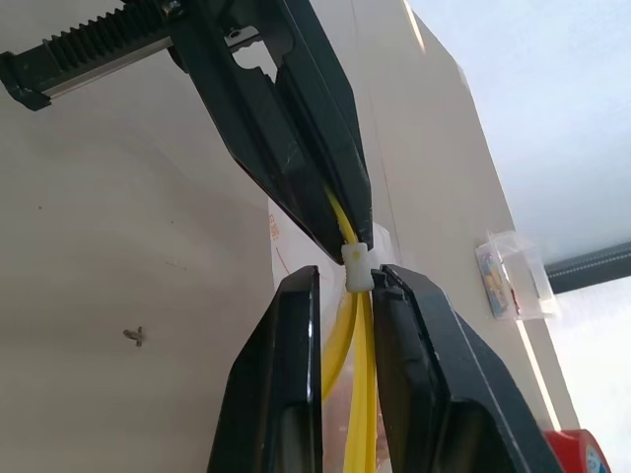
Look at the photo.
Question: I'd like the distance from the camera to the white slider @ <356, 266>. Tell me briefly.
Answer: Approximately 9.1 centimetres.

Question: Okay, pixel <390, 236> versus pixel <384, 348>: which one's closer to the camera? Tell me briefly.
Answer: Pixel <384, 348>.

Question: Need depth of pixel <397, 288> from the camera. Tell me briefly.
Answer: Approximately 8.2 centimetres.

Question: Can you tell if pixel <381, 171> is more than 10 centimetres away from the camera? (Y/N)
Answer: Y

